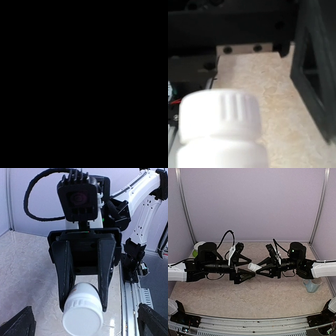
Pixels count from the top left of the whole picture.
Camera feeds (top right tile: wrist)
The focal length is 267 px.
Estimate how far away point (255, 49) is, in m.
0.17
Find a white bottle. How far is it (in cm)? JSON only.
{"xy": [221, 134], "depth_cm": 8.0}
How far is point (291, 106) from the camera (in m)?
0.49
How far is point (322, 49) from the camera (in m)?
0.11
